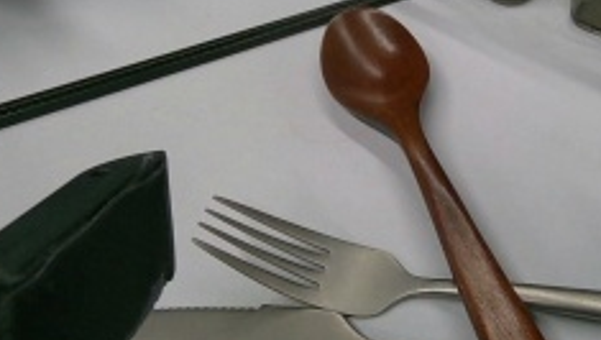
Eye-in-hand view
Comparing the spot at <507, 328> with the spot at <182, 269>, the nearer to the camera is the spot at <507, 328>.
The z-distance from the camera to the fork @ <351, 269> is 17.4 cm.
Measured in 3D, the distance from the fork @ <351, 269> to the spot at <433, 111> is 7.2 cm.
Checking the spot at <244, 310> against the spot at <433, 111>, the farther from the camera turns out to be the spot at <433, 111>.
